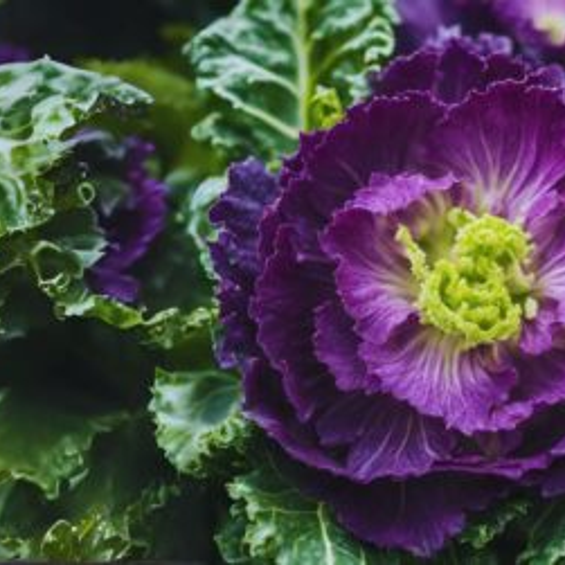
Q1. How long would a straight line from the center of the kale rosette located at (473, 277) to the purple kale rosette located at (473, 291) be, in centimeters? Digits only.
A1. 0.8

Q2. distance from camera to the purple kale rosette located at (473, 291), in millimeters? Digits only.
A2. 972

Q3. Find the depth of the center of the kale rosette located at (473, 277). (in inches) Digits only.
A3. 38.5

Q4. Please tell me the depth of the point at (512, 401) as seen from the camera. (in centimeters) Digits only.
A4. 96.6

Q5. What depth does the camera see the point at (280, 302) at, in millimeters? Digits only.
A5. 962

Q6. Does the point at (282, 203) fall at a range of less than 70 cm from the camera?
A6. No

